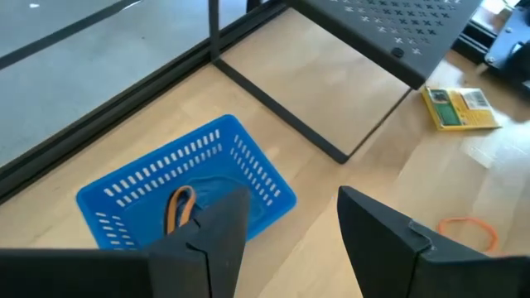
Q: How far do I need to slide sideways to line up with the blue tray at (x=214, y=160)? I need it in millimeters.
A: Just about 71 millimetres left.
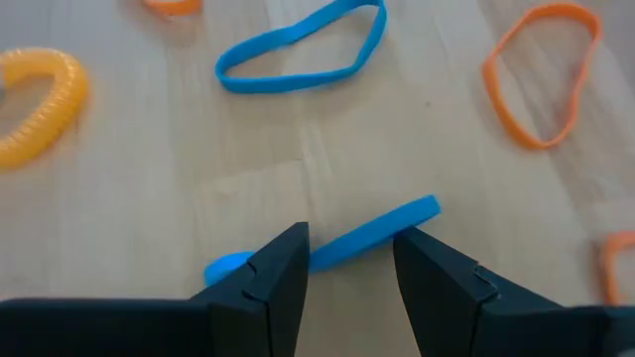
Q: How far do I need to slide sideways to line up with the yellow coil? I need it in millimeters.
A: Just about 127 millimetres left.
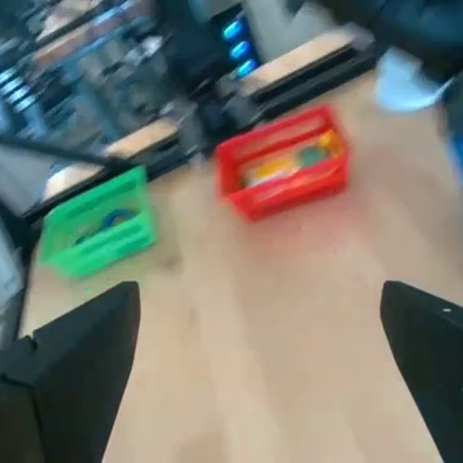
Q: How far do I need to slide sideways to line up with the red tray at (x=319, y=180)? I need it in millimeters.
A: Just about 91 millimetres right.
